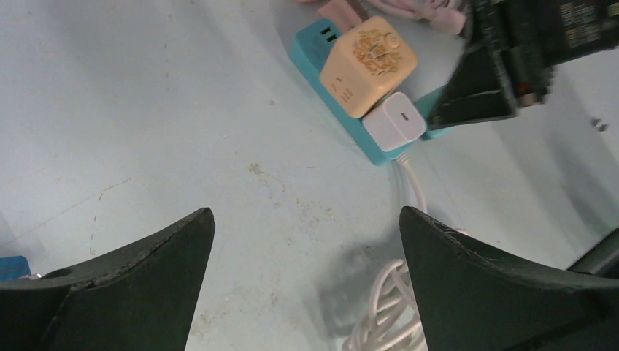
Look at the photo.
forward distance from fingertips along the gripper's pointing direction to the teal plastic power strip: 22.2 centimetres.
tool tip to the beige cube adapter along axis: 14.7 centimetres.
required lateral move for the beige cube adapter: Right.
the teal plastic power strip offset from gripper (L/R): 0.7 centimetres right.
